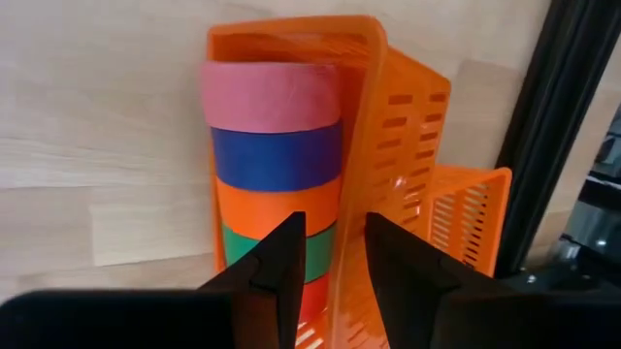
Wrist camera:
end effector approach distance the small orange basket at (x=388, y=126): 0.2 inches.
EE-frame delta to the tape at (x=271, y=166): Left 1.0 inches, up 0.7 inches, forward 0.4 inches.
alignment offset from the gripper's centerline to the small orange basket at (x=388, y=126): Right 0.6 inches, up 1.4 inches.
